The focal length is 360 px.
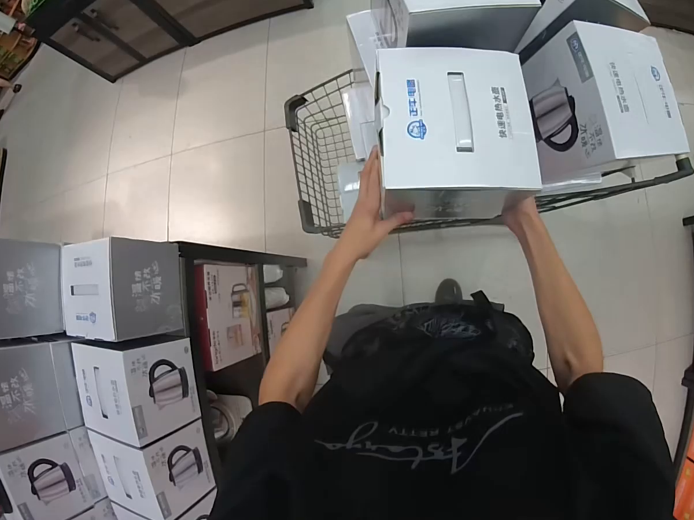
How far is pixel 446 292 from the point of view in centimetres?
141.5

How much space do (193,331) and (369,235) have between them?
49.5 cm

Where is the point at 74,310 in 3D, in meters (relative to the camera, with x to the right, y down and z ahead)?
(-0.543, 0.109, 0.552)

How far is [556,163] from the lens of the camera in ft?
1.693

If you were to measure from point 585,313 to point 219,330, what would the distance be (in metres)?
0.815

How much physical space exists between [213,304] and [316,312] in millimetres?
484

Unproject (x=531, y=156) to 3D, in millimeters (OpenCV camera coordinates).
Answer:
(211, -117, 356)

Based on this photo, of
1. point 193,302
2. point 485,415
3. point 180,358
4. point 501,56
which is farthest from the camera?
point 193,302

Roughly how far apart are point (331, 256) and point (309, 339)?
11.9cm

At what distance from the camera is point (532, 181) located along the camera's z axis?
360 millimetres

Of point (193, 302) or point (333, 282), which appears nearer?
point (333, 282)

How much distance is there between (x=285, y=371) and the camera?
44.0cm

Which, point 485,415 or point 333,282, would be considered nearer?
point 485,415

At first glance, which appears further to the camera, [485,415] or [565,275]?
[565,275]

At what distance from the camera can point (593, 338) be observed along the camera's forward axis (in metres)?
0.382

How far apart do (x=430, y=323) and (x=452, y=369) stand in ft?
0.336

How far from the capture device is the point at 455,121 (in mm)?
361

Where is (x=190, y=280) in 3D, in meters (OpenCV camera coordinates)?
(-0.360, 0.051, 0.766)

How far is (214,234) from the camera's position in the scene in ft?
5.694

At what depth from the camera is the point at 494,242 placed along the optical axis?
126.5cm

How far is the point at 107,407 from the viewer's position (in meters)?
0.528

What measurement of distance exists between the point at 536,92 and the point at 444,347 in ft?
1.308

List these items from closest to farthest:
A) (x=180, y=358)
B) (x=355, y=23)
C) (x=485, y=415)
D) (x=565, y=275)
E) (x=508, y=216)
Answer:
(x=485, y=415) → (x=565, y=275) → (x=508, y=216) → (x=355, y=23) → (x=180, y=358)
